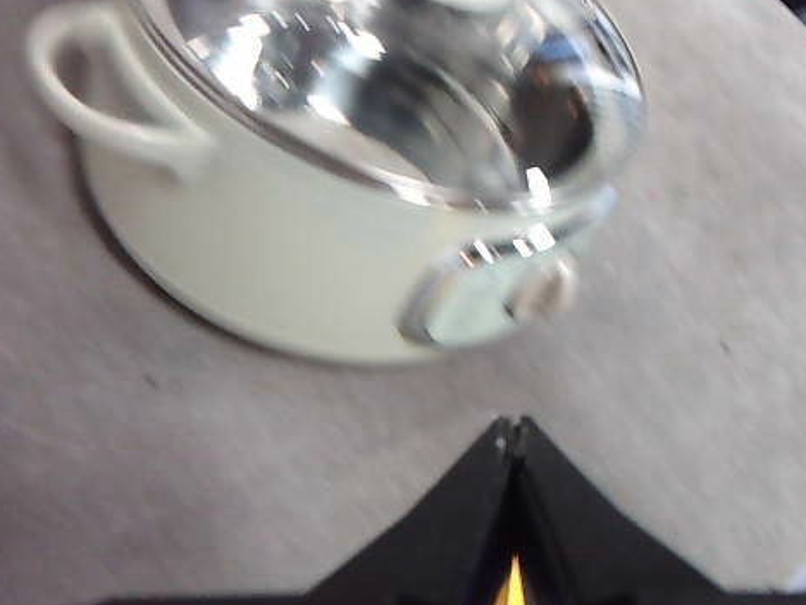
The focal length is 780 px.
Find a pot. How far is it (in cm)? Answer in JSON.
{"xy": [276, 242], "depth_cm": 30.2}
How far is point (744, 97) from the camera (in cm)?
75.4
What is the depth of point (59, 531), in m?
0.295
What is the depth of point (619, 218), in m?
0.558
